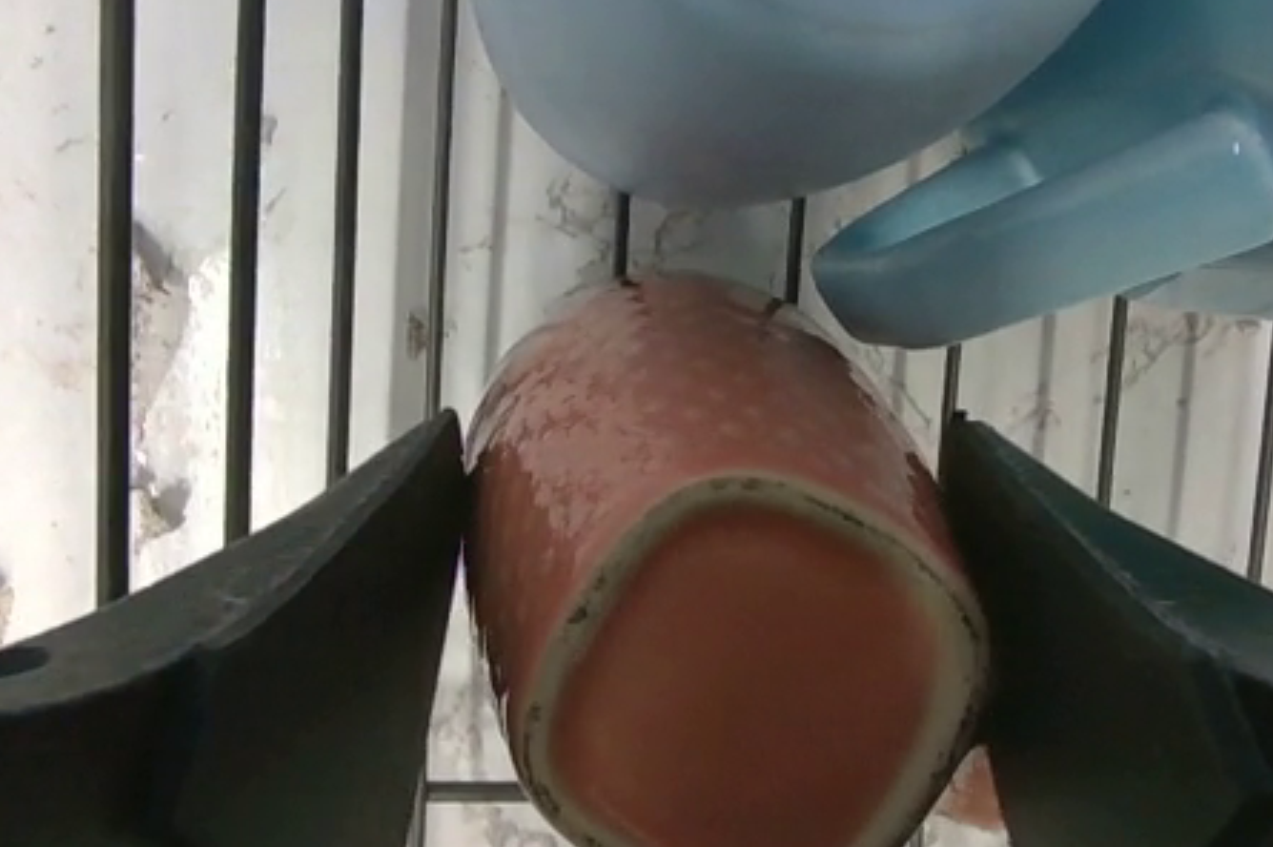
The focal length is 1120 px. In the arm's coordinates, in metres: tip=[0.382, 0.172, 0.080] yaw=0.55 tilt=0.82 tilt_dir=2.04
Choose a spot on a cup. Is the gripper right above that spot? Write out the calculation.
Cup: at (728, 608)
Going straight down, the gripper lands at: (704, 450)
Offset right in the image ~ -0.001 m
Offset up in the image ~ -0.006 m
Image right, in the arm's axes = (cos(yaw), sin(yaw)) = (cos(0.55), sin(0.55)) = (0.853, 0.523)
Image up, in the arm's axes = (-sin(yaw), cos(yaw)) = (-0.523, 0.853)
Move = offset right * image right + offset up * image up = -0.001 * (0.853, 0.523) + (-0.006) * (-0.523, 0.853) = (0.002, -0.006) m
Target = tip + move = (0.382, 0.172) + (0.002, -0.006) = (0.384, 0.166) m
Distance to move = sqrt(0.002**2 + (-0.006)**2) = 0.006 m
Lined up (within 0.02 m)? 0.006 < 0.02, so yes
